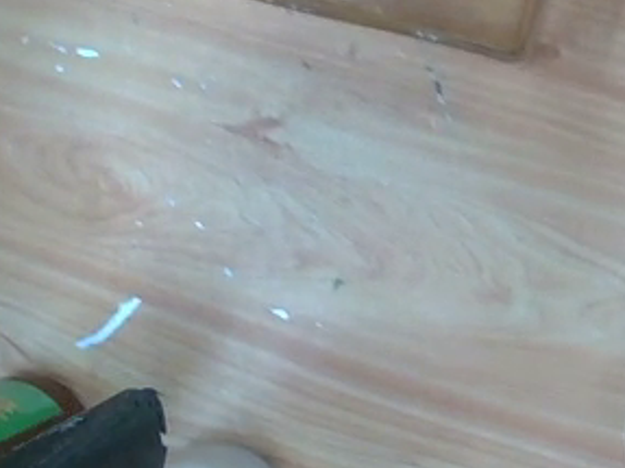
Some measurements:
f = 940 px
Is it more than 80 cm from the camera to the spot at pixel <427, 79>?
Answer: Nope
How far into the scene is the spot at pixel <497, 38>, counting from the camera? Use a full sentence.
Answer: Relative to the camera, the spot at pixel <497, 38> sits at a depth of 33.7 cm.
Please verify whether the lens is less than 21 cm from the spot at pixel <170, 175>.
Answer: Nope
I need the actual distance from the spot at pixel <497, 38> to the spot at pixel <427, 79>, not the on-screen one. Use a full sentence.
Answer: The Euclidean distance from the spot at pixel <497, 38> to the spot at pixel <427, 79> measures 2.9 cm.
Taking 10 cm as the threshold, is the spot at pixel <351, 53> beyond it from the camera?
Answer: Yep
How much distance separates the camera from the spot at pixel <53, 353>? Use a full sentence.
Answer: The range from the camera to the spot at pixel <53, 353> is 39.5 cm.
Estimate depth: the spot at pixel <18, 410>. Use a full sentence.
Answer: The camera sees the spot at pixel <18, 410> at a depth of 35.7 cm.
